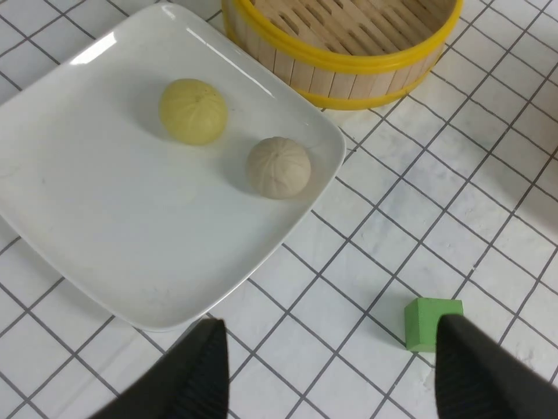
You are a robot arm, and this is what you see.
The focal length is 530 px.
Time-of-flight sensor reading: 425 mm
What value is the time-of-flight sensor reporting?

425 mm

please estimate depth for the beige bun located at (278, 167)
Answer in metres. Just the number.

0.407

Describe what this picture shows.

A view from above shows a white tray holding a yellow bun and a beige bun on a white tiled surface, with a yellow-rimmed bamboo basket at the top, a small green block near the bottom right, and dark blurry gripper fingers at the bottom edge.

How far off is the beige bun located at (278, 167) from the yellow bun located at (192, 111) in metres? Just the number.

0.082

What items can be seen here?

There is a white tray, two buns, a round bamboo basket, a green block and the dark fingers of a gripper on a tiled surface.

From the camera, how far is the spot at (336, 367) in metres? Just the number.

0.389

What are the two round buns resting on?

The two buns are resting on a white tray.

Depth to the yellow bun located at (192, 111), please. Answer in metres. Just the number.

0.421

